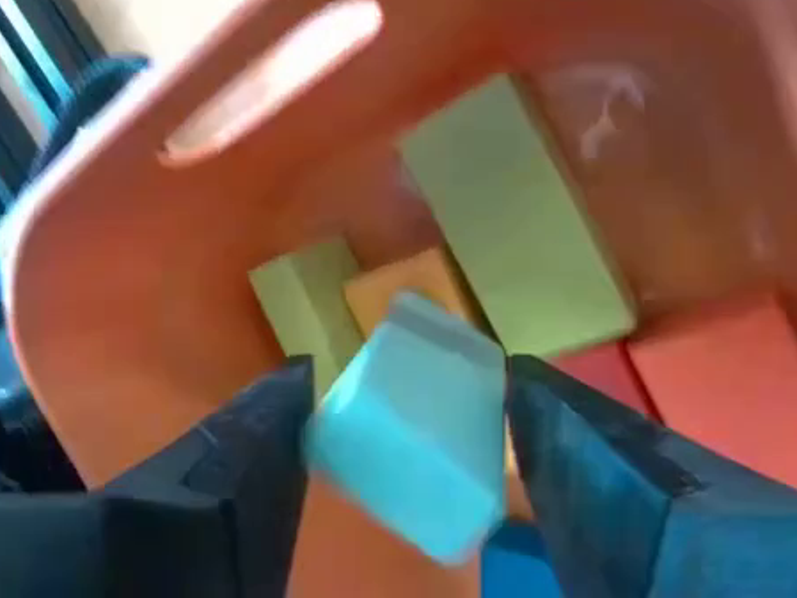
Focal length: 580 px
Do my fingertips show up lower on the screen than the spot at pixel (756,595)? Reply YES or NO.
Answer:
NO.
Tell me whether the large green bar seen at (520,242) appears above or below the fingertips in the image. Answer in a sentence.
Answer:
The large green bar seen at (520,242) appears above the fingertips in the image.
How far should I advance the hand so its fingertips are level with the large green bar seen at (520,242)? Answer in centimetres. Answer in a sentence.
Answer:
Moving straight along its axis, the tool tip reaches the level of the large green bar seen at (520,242) after 2.6cm.
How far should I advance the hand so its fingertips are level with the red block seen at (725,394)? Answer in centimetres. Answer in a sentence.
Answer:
Moving straight along its axis, the tool tip reaches the level of the red block seen at (725,394) after 0.6cm.
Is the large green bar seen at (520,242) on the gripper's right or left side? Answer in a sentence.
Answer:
Horizontally, the large green bar seen at (520,242) is offset from the gripper to the right.
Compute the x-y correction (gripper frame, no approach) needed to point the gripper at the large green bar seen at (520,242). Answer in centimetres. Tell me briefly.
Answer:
Move 2.4cm to the right and 2.1cm up.
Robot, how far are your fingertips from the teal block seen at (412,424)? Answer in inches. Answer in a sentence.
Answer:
The gap between the jaw tips and the teal block seen at (412,424) is about 1.1in.
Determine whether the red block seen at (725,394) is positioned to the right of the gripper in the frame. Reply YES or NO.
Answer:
YES
